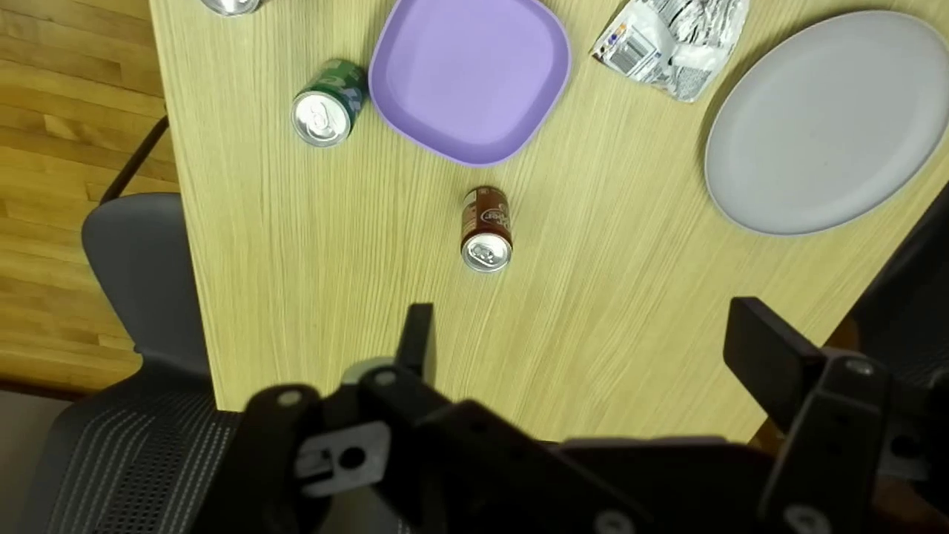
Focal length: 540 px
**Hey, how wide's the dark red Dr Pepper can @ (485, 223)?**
~5 cm

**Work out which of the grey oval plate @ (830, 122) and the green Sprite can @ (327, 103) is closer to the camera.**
The green Sprite can

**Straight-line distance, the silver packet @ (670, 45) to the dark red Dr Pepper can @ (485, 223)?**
~25 cm

